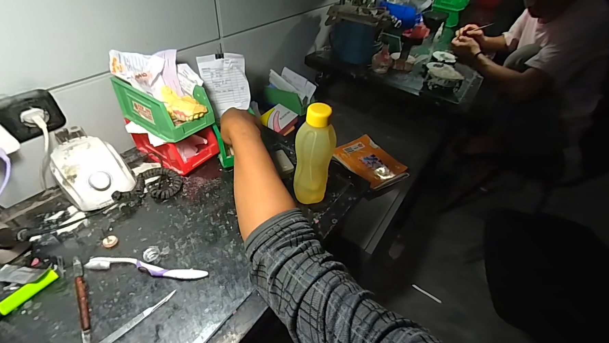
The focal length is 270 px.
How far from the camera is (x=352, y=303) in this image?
1.035 ft

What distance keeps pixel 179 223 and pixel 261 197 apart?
0.187 metres

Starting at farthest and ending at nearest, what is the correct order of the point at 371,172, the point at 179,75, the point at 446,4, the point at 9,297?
1. the point at 446,4
2. the point at 371,172
3. the point at 179,75
4. the point at 9,297

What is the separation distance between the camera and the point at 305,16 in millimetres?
995

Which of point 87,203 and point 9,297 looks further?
point 87,203

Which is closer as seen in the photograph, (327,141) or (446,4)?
(327,141)

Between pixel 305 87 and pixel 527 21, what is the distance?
3.333ft

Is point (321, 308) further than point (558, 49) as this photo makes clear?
No

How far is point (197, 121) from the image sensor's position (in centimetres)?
54.0

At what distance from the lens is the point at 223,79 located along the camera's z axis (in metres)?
0.634

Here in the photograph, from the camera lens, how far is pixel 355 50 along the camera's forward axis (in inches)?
40.44

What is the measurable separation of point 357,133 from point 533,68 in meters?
0.674

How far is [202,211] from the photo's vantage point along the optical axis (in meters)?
0.532

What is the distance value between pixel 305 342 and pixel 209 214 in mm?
291

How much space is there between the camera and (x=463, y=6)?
4.575ft

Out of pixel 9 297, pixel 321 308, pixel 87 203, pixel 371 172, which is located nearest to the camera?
pixel 321 308

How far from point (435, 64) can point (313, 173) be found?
81.9 cm

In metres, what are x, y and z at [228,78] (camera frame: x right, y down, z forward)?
(-0.178, -0.217, 0.638)

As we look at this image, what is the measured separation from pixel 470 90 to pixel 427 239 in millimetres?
1001

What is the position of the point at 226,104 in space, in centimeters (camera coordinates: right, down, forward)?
(-18.9, -16.1, 65.7)

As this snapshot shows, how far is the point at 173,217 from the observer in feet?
1.682

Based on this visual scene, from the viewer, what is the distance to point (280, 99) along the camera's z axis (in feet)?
3.004

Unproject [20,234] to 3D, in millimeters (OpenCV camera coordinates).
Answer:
(-427, 95, 409)
